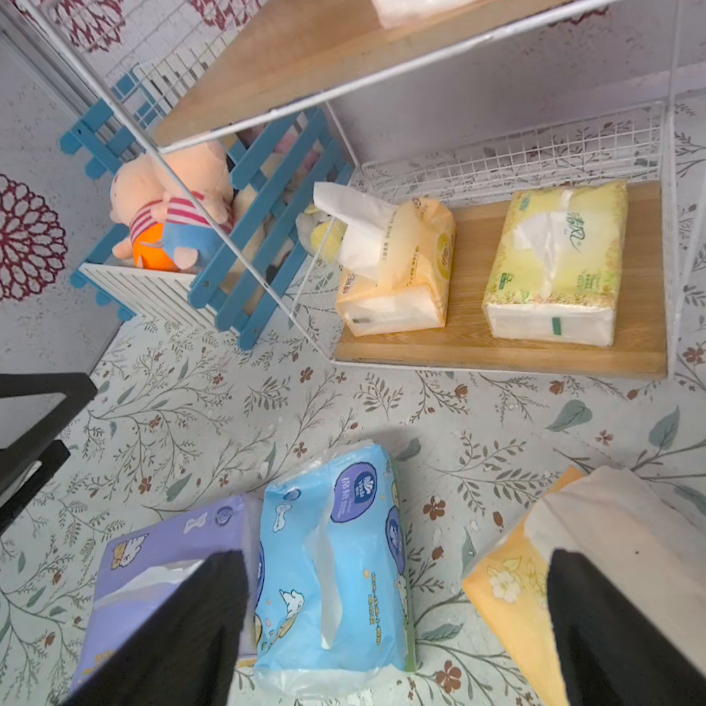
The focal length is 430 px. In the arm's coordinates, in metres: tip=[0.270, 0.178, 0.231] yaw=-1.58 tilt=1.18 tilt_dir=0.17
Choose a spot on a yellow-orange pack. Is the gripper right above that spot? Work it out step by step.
Yellow-orange pack: pixel (510, 596)
Spot straight below the gripper: (527, 648)
Offset right in the image ≈ -0.005 m
Offset up in the image ≈ 0.022 m
Image right, in the arm's axes = (cos(yaw), sin(yaw)) = (cos(-1.58), sin(-1.58)) = (-0.009, -1.000)
Image up, in the arm's axes = (-sin(yaw), cos(yaw)) = (1.000, -0.009)
Move = offset right × image right + offset up × image up = -0.005 × (-0.009, -1.000) + 0.022 × (1.000, -0.009) = (0.022, 0.005) m
Goal = tip + move = (0.270, 0.178) + (0.022, 0.005) = (0.292, 0.183) m
Distance to move = √(0.022² + 0.005²) = 0.023 m
Lined up (within 0.02 m)? 0.023 ≥ 0.02, so no
